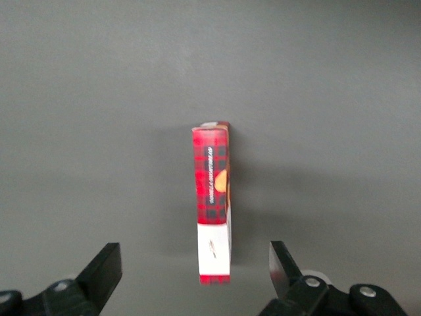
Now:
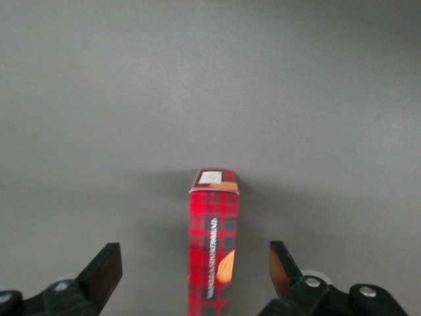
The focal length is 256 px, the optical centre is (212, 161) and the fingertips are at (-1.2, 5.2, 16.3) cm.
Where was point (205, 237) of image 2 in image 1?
[204, 161]
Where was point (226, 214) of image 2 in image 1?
[218, 144]
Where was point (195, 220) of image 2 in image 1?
[197, 149]
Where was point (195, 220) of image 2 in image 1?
[196, 149]
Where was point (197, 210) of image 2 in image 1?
[198, 143]
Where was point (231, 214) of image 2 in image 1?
[222, 144]
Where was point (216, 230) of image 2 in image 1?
[212, 155]
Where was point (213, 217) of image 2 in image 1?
[209, 146]
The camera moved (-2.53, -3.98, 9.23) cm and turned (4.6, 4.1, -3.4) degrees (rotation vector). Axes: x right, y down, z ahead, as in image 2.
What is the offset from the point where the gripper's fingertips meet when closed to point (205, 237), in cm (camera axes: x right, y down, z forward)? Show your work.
In image 1: (204, 161)
Lens distortion: small
Corrected for the turn = (204, 161) rotated by (-4.6, -4.1, 3.4) degrees = (185, 181)
Shift in y = 181 - 237 = -56 px
Pixels from centre = 181 - 161 = 20 px
Depth = (focal length · move down - pixels from centre · move ahead) / shift = (256 · (-3.98) - 20 · 9.23) / (-56) = (-1018.88 - 184.6) / (-56) = -1203.48 / (-56) = 21.5 cm
Right of the camera = (x - centre x) · depth / focal length = (205 - 212) · 21.5 / 256 = -0.6 cm
Down from the camera = (y - centre y) · depth / focal length = (237 - 161) · 21.5 / 256 = 6.4 cm
From the fingertips = (right, down, depth) - fingertips = (-0.6, 6.4, 21.5) - (-1.2, 5.2, 16.3) = (0.6, 1.2, 5.2) cm
Between the fingers? no
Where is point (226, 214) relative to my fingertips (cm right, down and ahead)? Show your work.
In image 1: (218, 144)
Lens distortion: small
Corrected for the turn = (218, 144) rotated by (-4.6, -4.1, 3.4) degrees = (200, 164)
Shift in y = 164 - 214 = -50 px
Pixels from centre = 164 - 161 = 3 px
Depth = (focal length · move down - pixels from centre · move ahead) / shift = (256 · (-3.98) - 3 · 9.23) / (-50) = (-1018.88 - 27.69) / (-50) = -1046.57 / (-50) = 20.9 cm
Right of the camera = (x - centre x) · depth / focal length = (226 - 212) · 20.9 / 256 = 1.1 cm
Down from the camera = (y - centre y) · depth / focal length = (214 - 161) · 20.9 / 256 = 4.3 cm
From the fingertips = (right, down, depth) - fingertips = (1.1, 4.3, 20.9) - (-1.2, 5.2, 16.3) = (2.3, -0.9, 4.6) cm
Between the fingers? no
